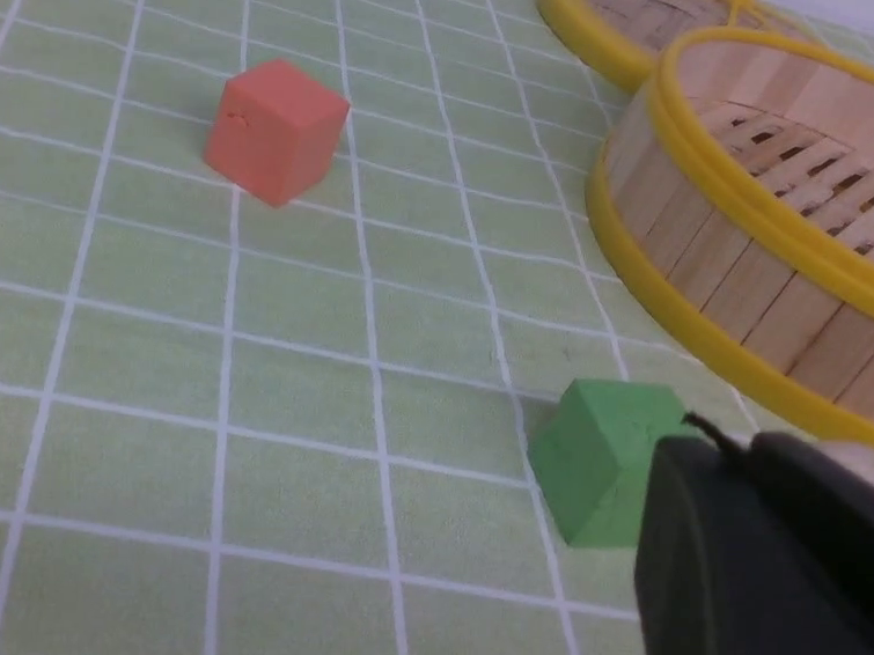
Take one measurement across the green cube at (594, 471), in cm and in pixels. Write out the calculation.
Real span ≈ 5.2 cm
Edge pixels: (558, 532), (646, 384)
Span in pixels = sqrt((646 - 558)^2 + (532 - 384)^2) = 172 px
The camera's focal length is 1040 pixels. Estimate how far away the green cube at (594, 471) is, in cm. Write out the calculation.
Depth = focal length * real span / span in pixels = 1040 * 5.2 / 172 = 31.4 cm
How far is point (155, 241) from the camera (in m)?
0.35
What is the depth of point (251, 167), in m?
0.39
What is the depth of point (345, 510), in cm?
28.9
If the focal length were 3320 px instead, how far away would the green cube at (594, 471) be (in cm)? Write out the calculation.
Depth = focal length * real span / span in pixels = 3320 * 5.2 / 172 = 100.4 cm
